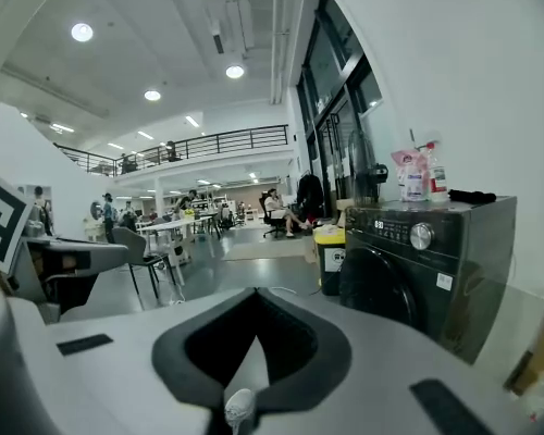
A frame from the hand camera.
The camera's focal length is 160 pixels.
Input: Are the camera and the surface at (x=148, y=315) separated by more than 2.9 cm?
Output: yes
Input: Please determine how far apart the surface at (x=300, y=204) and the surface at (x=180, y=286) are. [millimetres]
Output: 2928 mm
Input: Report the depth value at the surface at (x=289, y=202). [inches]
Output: 182.7 in
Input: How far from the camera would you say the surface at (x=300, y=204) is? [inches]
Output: 147.9 in
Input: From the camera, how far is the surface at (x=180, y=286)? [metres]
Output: 1.693 m
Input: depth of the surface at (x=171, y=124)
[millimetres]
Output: 4857 mm
